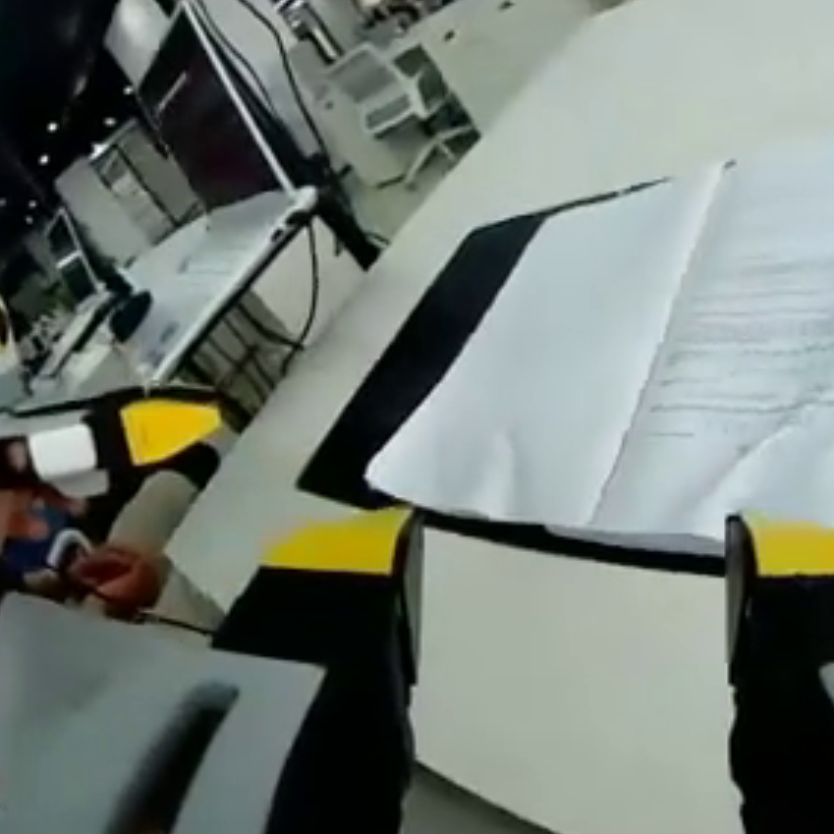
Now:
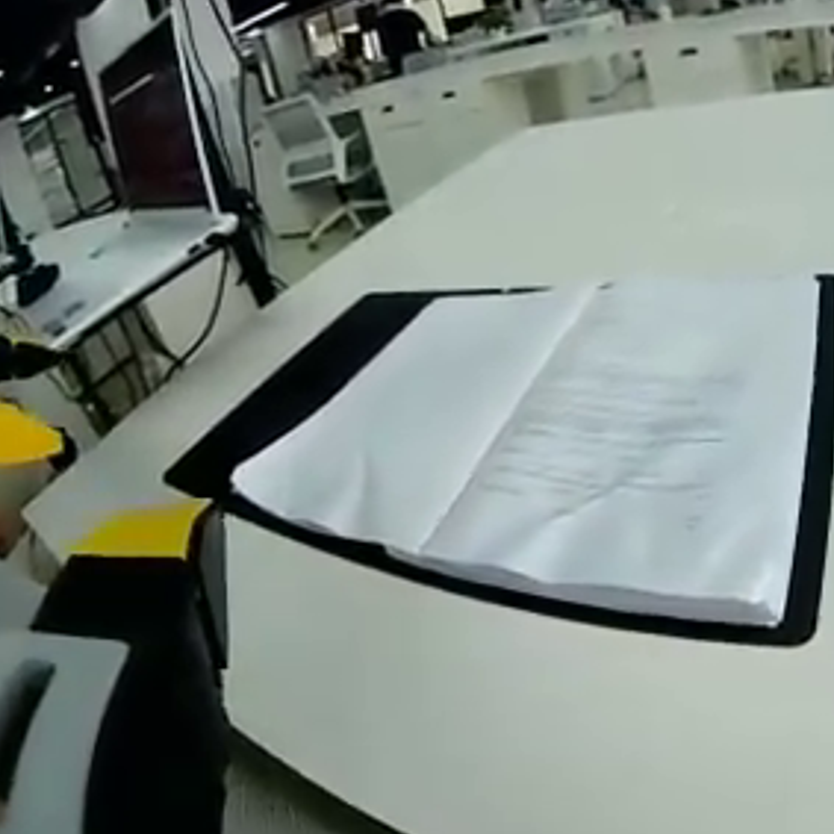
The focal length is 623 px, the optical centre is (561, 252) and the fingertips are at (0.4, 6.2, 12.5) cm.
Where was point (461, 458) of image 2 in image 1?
[615, 402]
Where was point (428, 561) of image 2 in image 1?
[599, 534]
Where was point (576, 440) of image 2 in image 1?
[740, 357]
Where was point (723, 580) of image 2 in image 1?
out of view
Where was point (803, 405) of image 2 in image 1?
out of view
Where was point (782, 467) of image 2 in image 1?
out of view
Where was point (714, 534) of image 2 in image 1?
out of view
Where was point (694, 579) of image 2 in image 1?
out of view
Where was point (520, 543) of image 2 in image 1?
[702, 496]
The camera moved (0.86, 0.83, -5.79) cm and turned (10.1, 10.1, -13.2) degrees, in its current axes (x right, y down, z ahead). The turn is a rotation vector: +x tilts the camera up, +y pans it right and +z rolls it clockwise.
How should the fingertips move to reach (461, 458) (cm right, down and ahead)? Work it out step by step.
Match in image 1: (615, 402)
Lens distortion: too large to triangulate
Estimated depth ≈ 36.7 cm
Right of the camera ≈ -6.2 cm
Down from the camera ≈ 12.7 cm
Offset = (right, down, depth) - fingertips = (-6.2, 12.7, 36.7) - (0.4, 6.2, 12.5) = (-6.6, 6.5, 24.2) cm
Is that point where the fingertips would close? no
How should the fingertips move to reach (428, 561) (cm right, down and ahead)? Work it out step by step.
Match in image 1: (599, 534)
Lens distortion: too large to triangulate
Estimated depth ≈ 29.6 cm
Right of the camera ≈ -7.0 cm
Down from the camera ≈ 16.4 cm
Offset = (right, down, depth) - fingertips = (-7.0, 16.4, 29.6) - (0.4, 6.2, 12.5) = (-7.4, 10.2, 17.1) cm
Is that point where the fingertips would close? no
